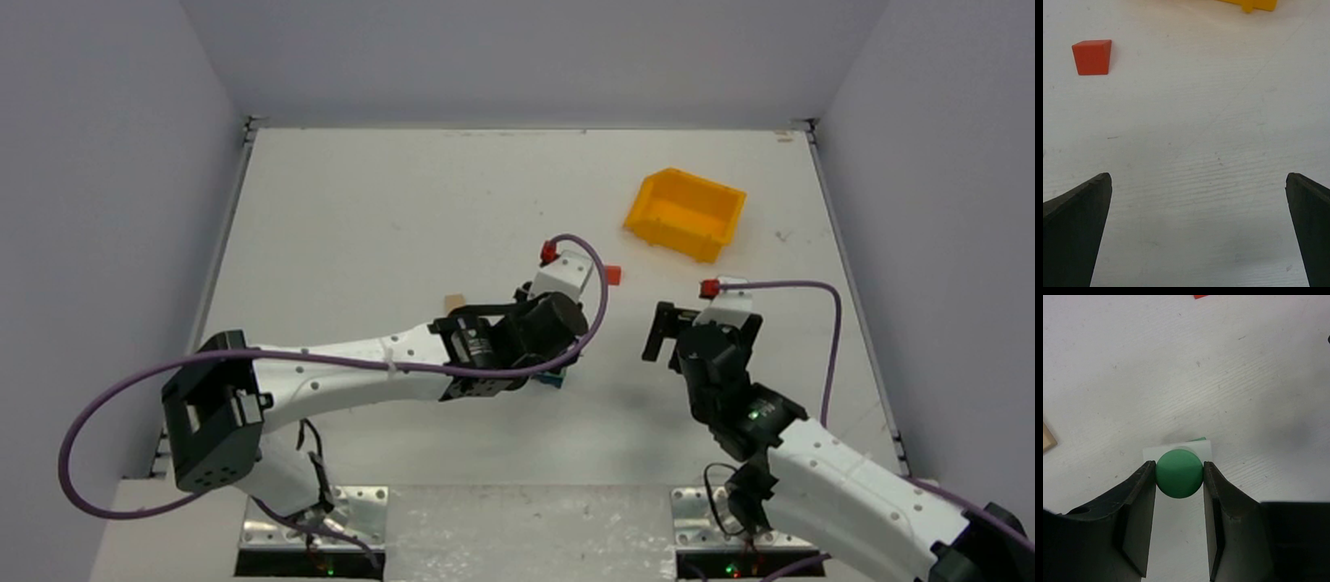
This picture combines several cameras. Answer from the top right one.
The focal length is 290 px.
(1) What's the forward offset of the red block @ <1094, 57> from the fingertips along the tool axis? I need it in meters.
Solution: Roughly 0.152 m
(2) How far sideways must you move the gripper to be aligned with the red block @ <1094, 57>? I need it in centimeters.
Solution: Left: 10.1 cm
